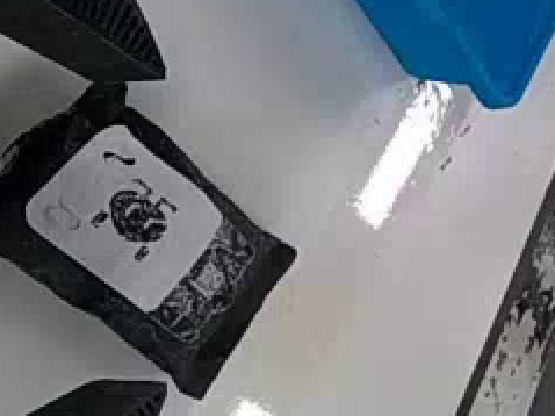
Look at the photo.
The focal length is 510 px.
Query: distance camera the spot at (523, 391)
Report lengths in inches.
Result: Roughly 73.1 inches
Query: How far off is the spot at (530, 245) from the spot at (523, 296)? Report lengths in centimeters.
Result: Roughly 20.2 centimeters
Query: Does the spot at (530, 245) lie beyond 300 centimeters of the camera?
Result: No
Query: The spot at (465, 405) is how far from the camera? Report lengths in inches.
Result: Roughly 64.3 inches
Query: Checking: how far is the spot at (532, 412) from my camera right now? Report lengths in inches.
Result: Roughly 74.9 inches
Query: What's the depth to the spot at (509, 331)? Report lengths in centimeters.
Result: Roughly 178.3 centimeters
